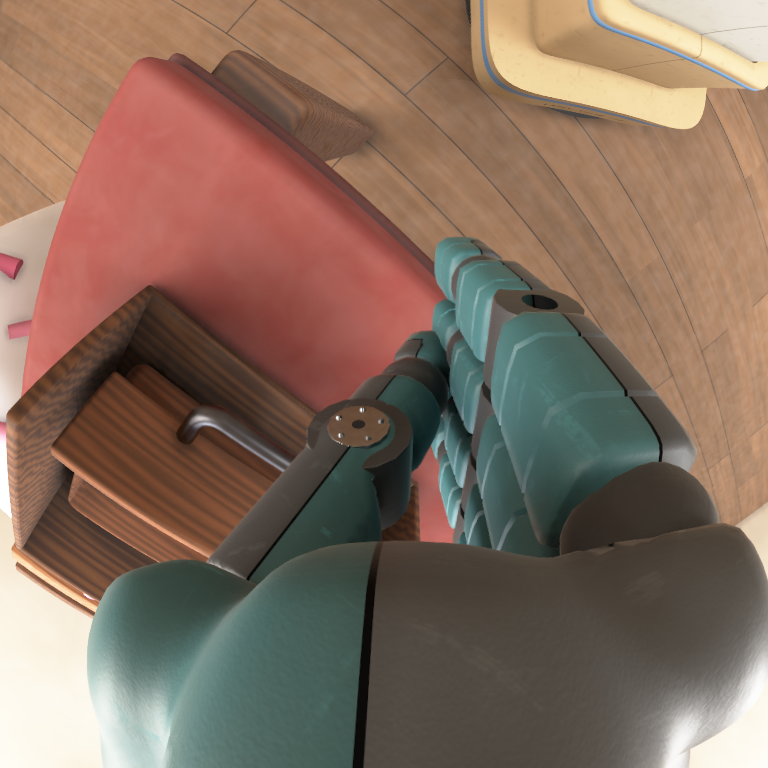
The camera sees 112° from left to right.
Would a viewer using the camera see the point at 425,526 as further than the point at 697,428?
No

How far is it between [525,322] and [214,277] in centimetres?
20.4

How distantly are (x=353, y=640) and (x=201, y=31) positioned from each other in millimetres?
1123

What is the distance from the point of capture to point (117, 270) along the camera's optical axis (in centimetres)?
21.9

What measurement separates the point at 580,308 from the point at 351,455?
7.2 cm

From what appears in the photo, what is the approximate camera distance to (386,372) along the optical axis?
5.84 inches

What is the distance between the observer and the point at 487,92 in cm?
69.5

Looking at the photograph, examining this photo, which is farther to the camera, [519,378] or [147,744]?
[519,378]

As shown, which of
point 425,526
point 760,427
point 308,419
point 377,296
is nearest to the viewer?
point 377,296

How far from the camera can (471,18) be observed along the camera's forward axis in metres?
0.572

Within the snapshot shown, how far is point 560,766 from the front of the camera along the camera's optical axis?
15 millimetres

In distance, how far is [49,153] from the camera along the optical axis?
725mm

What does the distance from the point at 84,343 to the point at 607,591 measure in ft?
0.741

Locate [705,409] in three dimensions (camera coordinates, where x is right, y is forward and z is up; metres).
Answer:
(1.278, 1.188, -0.101)

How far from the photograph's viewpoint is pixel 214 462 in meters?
0.219

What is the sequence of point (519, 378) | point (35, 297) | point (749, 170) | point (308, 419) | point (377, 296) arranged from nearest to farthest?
point (519, 378), point (377, 296), point (308, 419), point (35, 297), point (749, 170)

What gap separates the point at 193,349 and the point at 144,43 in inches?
40.40

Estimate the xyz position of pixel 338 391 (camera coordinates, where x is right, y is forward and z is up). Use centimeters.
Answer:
(-3.2, 27.1, -0.5)

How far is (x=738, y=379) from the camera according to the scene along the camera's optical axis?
109.9 cm

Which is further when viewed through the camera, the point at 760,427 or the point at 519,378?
the point at 760,427

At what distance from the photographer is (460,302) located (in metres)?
0.122

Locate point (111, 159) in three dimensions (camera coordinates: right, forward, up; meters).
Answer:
(-0.170, 0.174, 0.140)

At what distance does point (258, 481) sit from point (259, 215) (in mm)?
162
